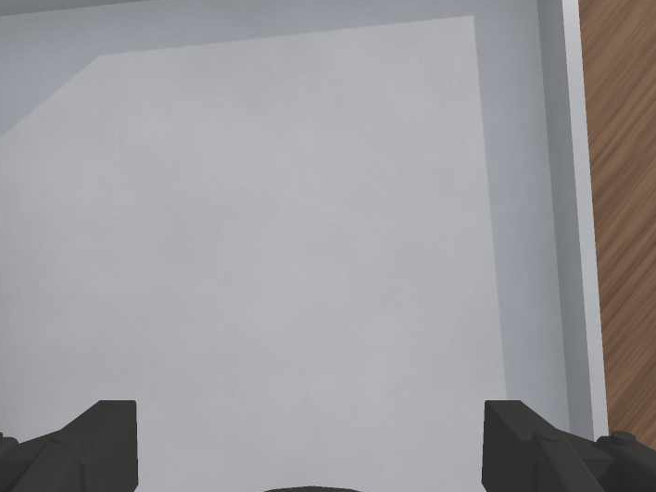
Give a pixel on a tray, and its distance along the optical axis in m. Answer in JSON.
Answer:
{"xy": [295, 233], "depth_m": 0.164}

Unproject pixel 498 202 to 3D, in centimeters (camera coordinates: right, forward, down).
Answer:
(5.3, 16.5, -1.4)

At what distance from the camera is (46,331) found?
0.165 metres

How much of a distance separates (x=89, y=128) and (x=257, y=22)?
6.0 cm

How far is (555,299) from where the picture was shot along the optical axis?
16.8cm

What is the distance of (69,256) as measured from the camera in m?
0.163

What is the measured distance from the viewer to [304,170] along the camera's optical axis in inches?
6.41

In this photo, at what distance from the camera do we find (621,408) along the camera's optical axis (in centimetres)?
17.5

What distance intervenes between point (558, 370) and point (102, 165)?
0.156 m

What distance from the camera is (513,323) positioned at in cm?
16.8

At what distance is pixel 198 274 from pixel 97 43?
0.075 meters

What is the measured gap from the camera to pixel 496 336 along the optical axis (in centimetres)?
16.8

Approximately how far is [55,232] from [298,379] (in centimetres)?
8.8

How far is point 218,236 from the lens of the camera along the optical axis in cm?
16.4

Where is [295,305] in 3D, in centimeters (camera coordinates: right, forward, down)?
(-1.0, 16.6, 1.9)
